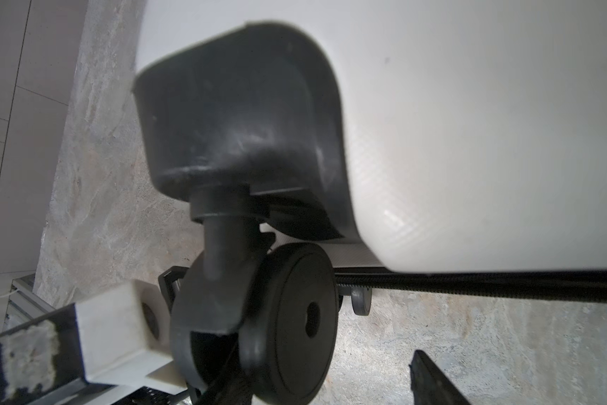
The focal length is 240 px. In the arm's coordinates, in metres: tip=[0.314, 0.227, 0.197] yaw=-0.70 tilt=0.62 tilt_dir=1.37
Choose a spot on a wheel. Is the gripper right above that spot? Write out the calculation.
Wheel: at (293, 330)
Going straight down, the gripper lands at: (327, 359)
Error right in the image ≈ -0.007 m
Error up in the image ≈ 0.016 m
Image right, in the arm's axes = (cos(yaw), sin(yaw)) = (cos(-0.70), sin(-0.70)) = (0.765, -0.644)
Image up, in the arm's axes = (-sin(yaw), cos(yaw)) = (0.644, 0.765)
Move = error right * image right + error up * image up = -0.007 * (0.765, -0.644) + 0.016 * (0.644, 0.765) = (0.005, 0.017) m
Target = tip + move = (0.314, 0.227) + (0.005, 0.017) = (0.319, 0.244) m
Distance to move = sqrt(0.005^2 + 0.017^2) = 0.018 m
Lined up (within 0.02 m)? 0.018 < 0.02, so yes
